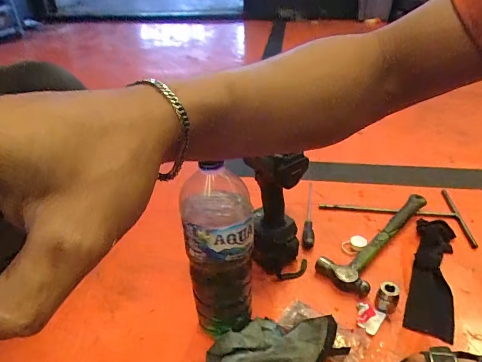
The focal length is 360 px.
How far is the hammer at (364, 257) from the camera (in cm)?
73.1
